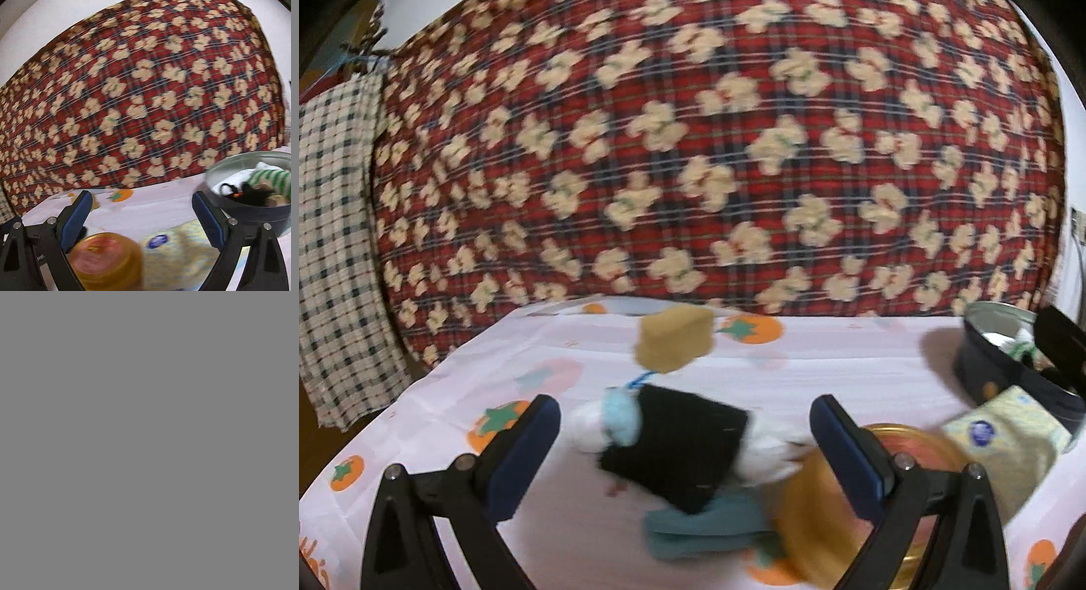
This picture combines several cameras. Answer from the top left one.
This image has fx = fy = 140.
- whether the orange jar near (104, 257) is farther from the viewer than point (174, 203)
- no
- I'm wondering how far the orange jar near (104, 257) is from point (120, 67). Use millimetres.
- 480 mm
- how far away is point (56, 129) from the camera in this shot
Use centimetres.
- 45.5 cm
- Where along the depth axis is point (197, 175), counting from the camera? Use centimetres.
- 44.8 cm
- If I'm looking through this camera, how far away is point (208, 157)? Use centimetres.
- 44.2 cm
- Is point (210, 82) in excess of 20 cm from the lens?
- yes
